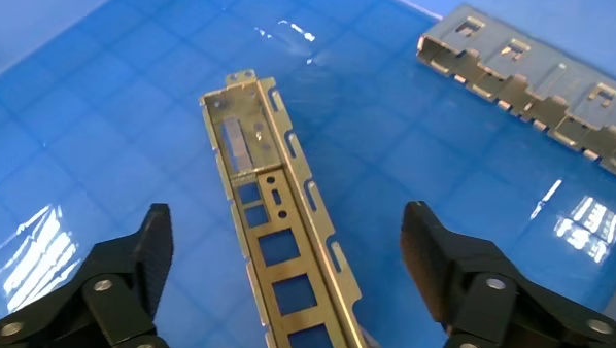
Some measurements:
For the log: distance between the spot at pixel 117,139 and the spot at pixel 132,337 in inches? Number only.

7.8

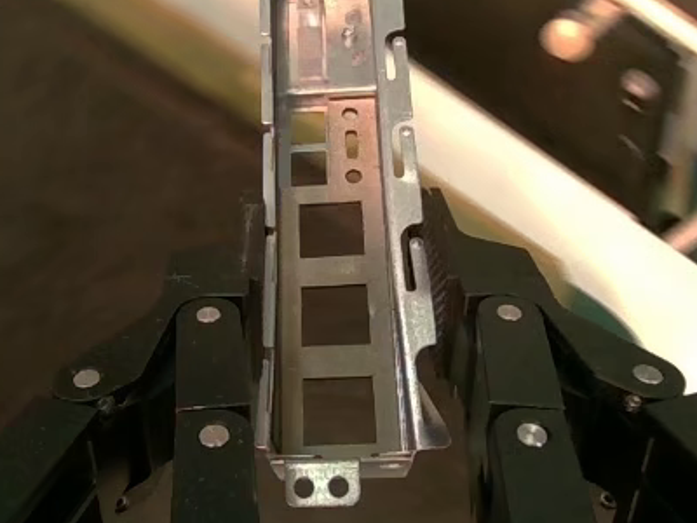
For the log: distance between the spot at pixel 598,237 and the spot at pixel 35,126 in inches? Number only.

15.9

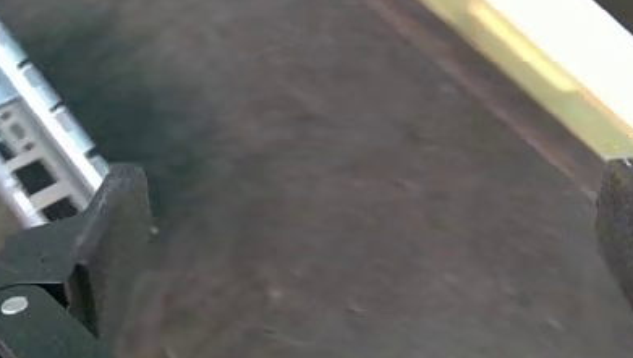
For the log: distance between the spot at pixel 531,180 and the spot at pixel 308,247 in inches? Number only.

6.0

